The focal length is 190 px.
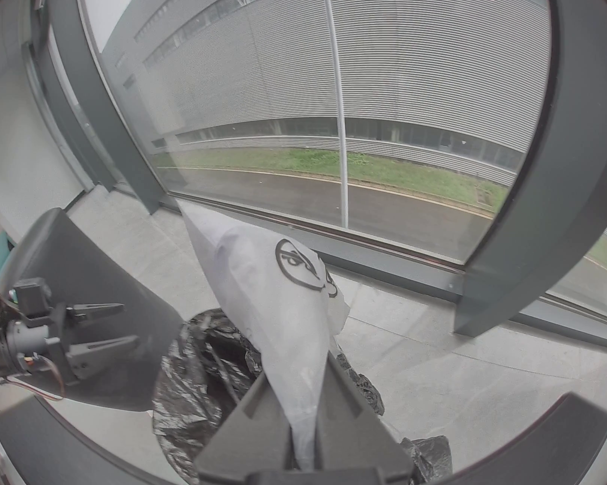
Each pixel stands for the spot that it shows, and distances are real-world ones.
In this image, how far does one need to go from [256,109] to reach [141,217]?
3.411 feet

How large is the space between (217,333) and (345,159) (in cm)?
38.7

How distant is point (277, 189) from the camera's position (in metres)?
0.558

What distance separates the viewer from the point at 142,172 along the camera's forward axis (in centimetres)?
80.5

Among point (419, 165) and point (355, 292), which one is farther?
point (355, 292)

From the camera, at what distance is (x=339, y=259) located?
499 mm

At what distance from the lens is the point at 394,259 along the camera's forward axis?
46.3 centimetres

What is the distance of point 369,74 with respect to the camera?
245 mm

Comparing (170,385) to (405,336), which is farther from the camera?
(405,336)

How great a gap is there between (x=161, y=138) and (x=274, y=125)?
0.576 meters

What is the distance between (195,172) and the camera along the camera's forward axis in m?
0.688

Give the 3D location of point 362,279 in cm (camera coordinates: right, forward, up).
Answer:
(16.1, 51.5, -10.1)

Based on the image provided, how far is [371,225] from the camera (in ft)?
1.600

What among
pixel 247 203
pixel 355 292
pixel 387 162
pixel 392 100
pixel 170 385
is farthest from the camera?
pixel 247 203

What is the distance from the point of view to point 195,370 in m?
0.201

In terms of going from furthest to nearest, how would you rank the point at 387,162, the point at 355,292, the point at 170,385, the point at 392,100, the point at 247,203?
the point at 247,203
the point at 355,292
the point at 387,162
the point at 392,100
the point at 170,385

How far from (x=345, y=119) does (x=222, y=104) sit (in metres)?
0.322

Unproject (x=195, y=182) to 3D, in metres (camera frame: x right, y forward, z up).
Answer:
(-0.461, 0.746, 0.258)

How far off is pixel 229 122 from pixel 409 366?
0.738 meters

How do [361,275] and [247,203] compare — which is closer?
[361,275]

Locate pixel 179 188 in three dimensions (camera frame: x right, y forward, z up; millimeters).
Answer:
(-620, 856, 274)

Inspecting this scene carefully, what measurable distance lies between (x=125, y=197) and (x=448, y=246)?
6.665 feet

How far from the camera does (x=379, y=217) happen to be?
0.452m
